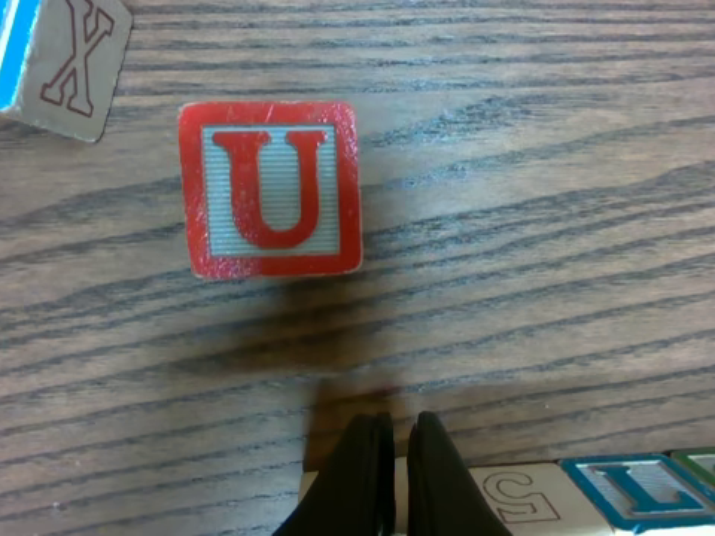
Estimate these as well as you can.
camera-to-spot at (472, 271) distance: 4.6 inches.
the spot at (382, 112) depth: 4.4 inches.
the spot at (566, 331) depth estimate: 4.7 inches.
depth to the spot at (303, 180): 3.3 inches.
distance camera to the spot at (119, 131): 4.4 inches.
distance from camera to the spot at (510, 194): 4.5 inches.
